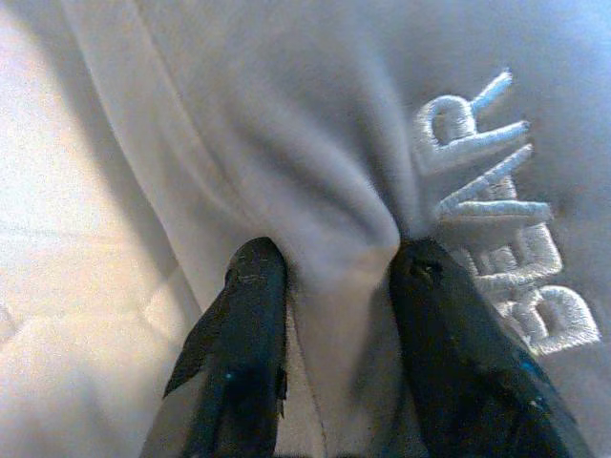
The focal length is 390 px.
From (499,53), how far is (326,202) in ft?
0.158

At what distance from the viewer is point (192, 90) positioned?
0.289ft

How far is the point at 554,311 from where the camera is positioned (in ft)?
0.273

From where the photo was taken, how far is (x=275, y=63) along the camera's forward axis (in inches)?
3.19

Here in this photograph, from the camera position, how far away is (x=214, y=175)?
0.091 metres

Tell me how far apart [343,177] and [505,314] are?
1.83 inches

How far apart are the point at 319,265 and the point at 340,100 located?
0.117 ft

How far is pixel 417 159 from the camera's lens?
8.7cm

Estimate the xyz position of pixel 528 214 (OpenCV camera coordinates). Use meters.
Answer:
(0.048, -0.004, 0.085)

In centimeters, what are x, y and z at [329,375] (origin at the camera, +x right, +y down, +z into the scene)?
(0.5, 3.3, 8.8)

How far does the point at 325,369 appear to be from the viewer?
0.088 m

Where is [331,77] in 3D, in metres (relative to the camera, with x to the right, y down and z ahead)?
(0.005, -0.032, 0.081)

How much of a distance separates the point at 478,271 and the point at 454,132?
0.104ft

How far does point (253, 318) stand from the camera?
0.068 meters

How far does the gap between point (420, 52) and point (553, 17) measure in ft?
0.093

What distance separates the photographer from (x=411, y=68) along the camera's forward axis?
0.271 feet

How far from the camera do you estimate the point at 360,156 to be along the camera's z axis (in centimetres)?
8.6

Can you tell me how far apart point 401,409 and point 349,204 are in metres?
0.046
